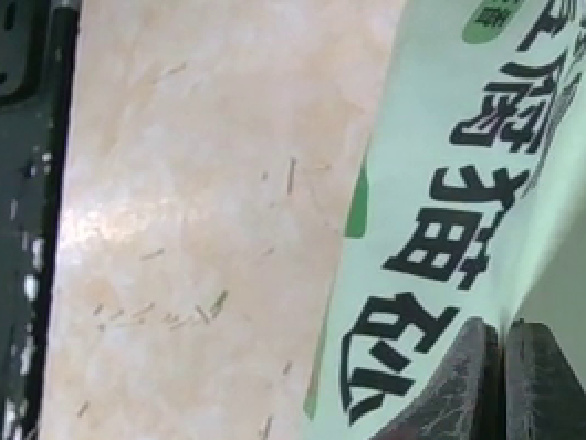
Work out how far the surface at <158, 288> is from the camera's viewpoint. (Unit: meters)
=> It's about 0.442 meters away.
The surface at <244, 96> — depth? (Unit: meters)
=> The surface at <244, 96> sits about 0.445 meters away.
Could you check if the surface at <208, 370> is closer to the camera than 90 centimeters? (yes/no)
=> Yes
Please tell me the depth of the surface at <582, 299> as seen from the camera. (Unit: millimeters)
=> 149 millimeters from the camera.
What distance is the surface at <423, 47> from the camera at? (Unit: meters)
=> Approximately 0.231 meters.
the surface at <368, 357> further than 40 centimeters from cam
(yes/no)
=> No
